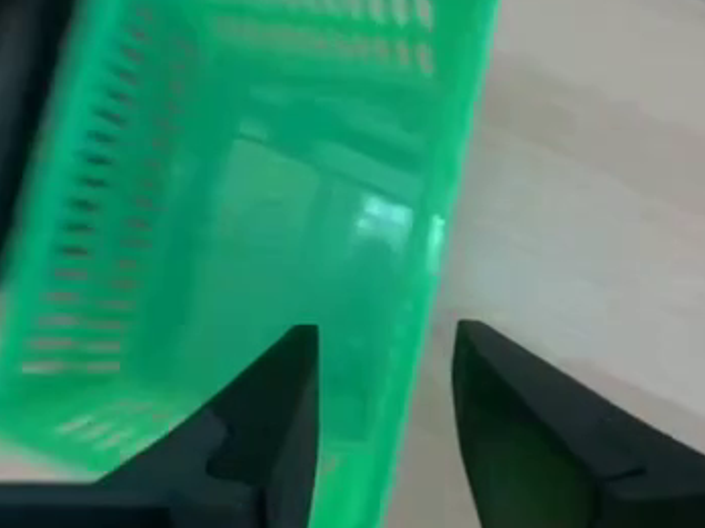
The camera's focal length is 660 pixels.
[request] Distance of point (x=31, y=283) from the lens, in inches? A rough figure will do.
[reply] 8 in
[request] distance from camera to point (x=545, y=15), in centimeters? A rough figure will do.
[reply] 22 cm
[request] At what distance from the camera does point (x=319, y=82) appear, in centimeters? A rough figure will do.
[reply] 24 cm
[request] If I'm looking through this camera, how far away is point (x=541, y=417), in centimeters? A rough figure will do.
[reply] 7 cm
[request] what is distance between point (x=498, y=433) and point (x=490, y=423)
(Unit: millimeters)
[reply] 2 mm
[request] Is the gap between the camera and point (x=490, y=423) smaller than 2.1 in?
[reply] no
